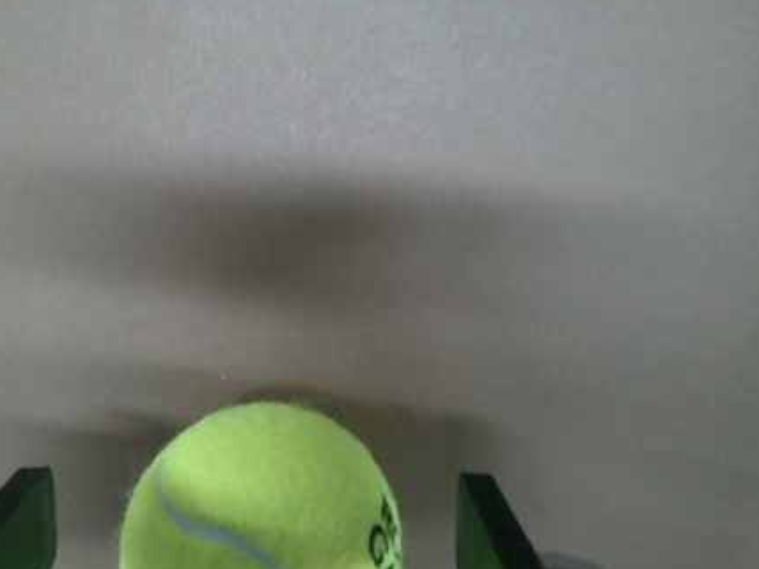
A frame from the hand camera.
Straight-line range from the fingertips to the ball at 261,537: 0.8 inches.
